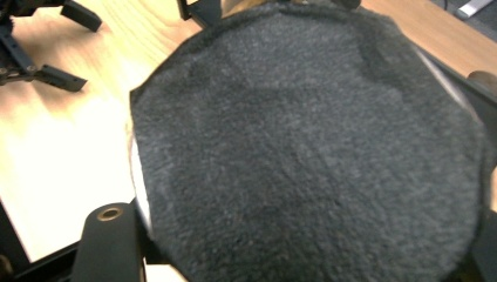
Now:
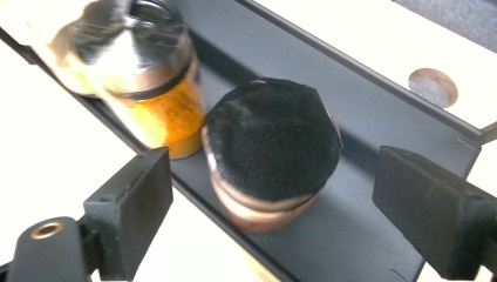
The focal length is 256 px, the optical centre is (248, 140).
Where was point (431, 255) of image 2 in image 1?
on the gripper
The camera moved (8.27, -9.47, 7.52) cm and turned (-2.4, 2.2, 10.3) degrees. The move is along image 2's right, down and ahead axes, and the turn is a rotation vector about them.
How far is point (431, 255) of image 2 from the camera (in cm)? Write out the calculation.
Same point in image 1: it moves with the camera, so can't triangulate
Depth by eye ~ 7.2 cm
